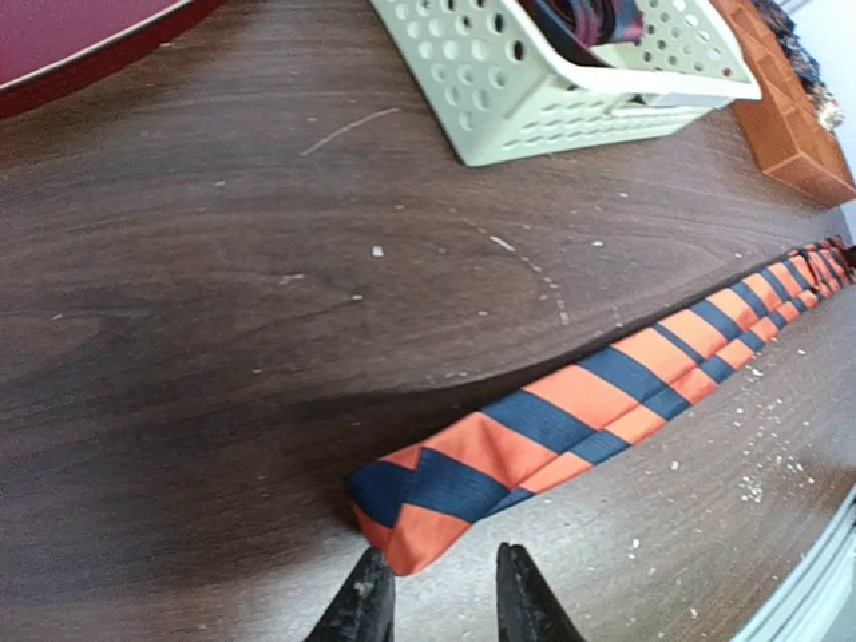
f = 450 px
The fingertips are 71 mm off the table.
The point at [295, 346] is 0 mm above the table.
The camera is 166 mm above the table.
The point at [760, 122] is 23 mm above the table.
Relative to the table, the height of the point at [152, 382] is 0 mm.
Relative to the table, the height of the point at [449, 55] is 36 mm.
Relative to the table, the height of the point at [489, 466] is 15 mm.
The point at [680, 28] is 60 mm above the table.
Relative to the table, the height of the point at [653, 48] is 33 mm.
